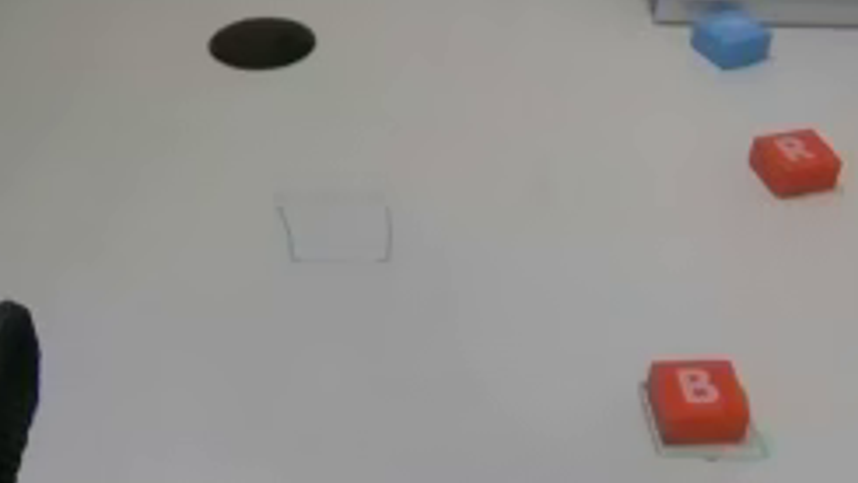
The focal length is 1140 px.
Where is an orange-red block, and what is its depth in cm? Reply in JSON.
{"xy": [702, 407], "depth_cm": 40.4}
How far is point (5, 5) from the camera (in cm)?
65.9
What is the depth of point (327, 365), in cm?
44.2
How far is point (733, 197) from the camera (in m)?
0.518
